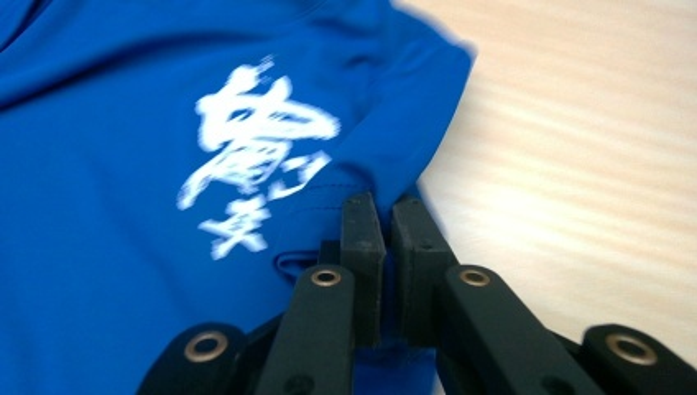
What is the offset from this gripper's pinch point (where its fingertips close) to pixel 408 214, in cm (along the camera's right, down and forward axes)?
(0.7, -0.2, -2.1)

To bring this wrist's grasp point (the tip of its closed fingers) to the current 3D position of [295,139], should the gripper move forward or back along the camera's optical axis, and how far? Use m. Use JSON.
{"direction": "forward", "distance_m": 0.031}

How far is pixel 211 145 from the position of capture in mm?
144

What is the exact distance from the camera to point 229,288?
0.107 meters

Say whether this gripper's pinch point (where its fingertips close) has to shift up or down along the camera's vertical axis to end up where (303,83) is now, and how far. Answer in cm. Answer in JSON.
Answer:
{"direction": "up", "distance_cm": 5.8}

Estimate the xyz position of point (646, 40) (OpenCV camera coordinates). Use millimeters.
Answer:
(168, -88, 199)

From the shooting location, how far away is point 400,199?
0.347ft

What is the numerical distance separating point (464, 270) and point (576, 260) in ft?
0.319

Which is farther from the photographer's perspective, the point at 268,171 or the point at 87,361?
the point at 268,171

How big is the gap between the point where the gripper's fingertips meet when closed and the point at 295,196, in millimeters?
32

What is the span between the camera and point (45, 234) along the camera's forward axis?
4.61 inches

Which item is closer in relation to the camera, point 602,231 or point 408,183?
point 408,183

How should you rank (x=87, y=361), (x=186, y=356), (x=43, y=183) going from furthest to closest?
(x=43, y=183), (x=87, y=361), (x=186, y=356)

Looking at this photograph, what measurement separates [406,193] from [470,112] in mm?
79

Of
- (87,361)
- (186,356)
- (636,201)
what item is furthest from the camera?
(636,201)

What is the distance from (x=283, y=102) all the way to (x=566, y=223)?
0.427 feet

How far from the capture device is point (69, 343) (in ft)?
0.315

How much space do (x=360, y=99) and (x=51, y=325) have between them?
0.131 metres

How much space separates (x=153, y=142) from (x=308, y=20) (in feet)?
0.313

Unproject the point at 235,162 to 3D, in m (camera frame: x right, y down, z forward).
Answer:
(-0.043, -0.013, 0.137)

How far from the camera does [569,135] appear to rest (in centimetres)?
16.7

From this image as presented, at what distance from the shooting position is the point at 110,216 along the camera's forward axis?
12.2cm

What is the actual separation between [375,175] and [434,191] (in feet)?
0.149

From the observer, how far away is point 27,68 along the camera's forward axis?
0.541ft

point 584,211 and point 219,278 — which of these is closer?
point 219,278

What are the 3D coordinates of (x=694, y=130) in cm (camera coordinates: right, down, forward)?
(16.7, -3.2, 17.1)

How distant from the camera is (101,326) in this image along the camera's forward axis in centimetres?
9.8
